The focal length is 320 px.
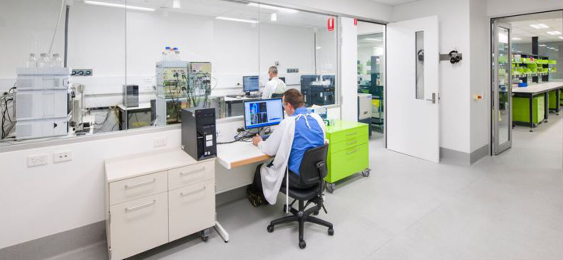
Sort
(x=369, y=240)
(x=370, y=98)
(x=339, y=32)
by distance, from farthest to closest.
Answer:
(x=370, y=98)
(x=339, y=32)
(x=369, y=240)

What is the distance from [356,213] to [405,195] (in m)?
0.77

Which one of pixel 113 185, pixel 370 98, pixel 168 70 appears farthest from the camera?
pixel 370 98

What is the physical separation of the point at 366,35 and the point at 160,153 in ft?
17.5

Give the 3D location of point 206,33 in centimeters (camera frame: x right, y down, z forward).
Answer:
(-133, -171, 561)

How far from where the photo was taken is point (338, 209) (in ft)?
10.5

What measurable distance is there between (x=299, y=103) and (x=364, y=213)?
1.29 m

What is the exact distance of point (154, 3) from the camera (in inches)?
188

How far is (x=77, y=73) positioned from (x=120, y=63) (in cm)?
66

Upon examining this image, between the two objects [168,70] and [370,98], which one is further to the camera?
[370,98]

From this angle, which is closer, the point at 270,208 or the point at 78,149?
the point at 78,149

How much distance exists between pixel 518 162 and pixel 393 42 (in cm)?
255

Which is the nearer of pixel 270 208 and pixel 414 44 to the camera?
pixel 270 208

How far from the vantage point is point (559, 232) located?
0.73m

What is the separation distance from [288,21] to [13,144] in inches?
189

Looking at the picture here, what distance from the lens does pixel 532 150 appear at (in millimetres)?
5215

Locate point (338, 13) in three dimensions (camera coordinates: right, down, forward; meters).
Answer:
(0.76, -1.56, 4.27)

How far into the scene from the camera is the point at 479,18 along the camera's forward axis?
177 inches

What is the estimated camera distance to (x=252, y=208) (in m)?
3.25

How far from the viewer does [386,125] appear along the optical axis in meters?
5.44

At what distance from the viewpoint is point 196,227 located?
2.55 m

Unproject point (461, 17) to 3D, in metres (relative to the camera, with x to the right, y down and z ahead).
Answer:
(2.46, -1.54, 4.35)

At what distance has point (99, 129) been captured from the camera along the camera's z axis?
2.80 m
